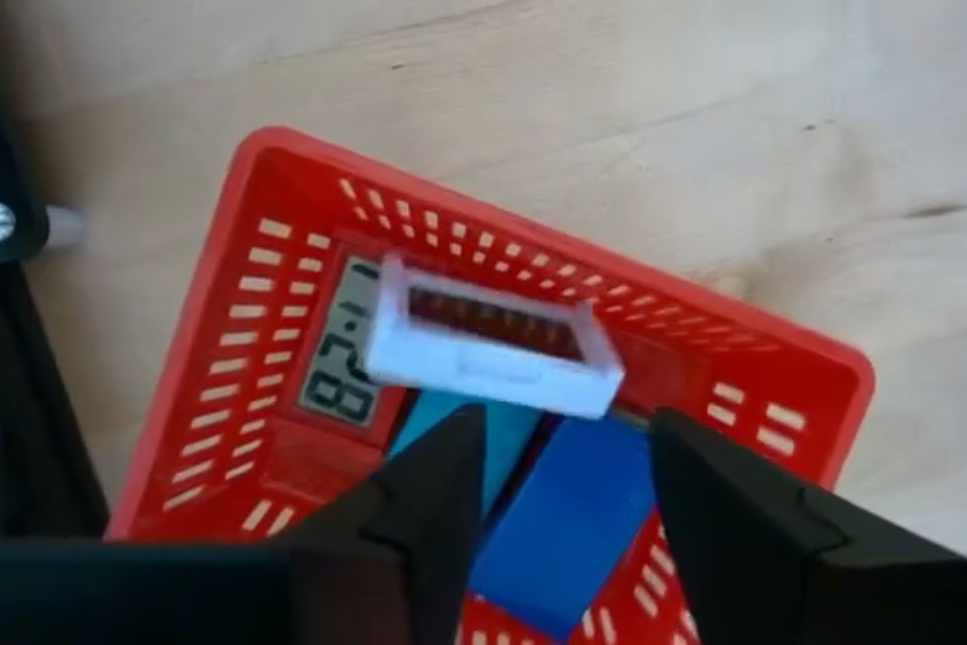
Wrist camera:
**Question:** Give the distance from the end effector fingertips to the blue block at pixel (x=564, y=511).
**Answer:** 0.058 metres

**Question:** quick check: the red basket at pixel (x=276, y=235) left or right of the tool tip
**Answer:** left

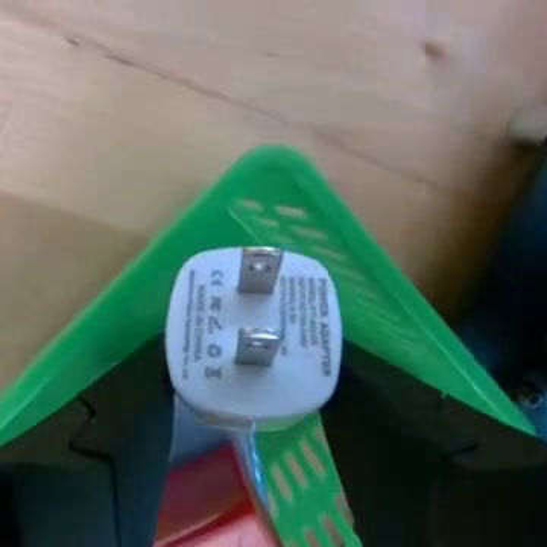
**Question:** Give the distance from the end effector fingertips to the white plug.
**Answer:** 0.029 metres

